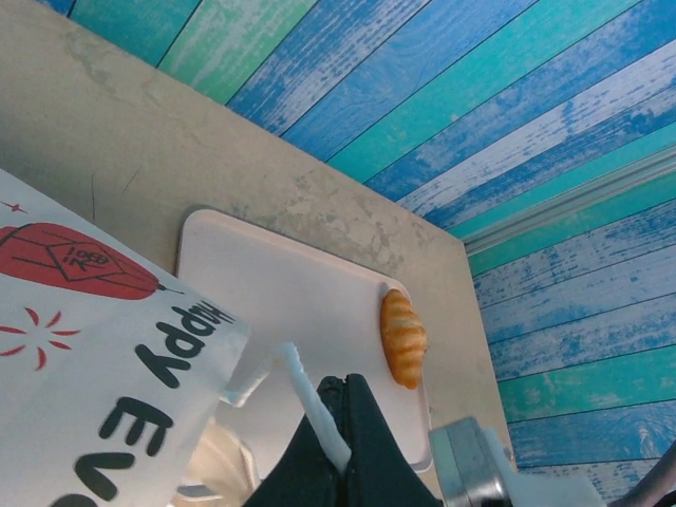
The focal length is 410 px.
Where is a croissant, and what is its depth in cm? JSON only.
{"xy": [402, 332], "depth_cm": 56.5}
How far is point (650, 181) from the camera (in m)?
0.76
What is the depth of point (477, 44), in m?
0.52
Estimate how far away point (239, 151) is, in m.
0.52
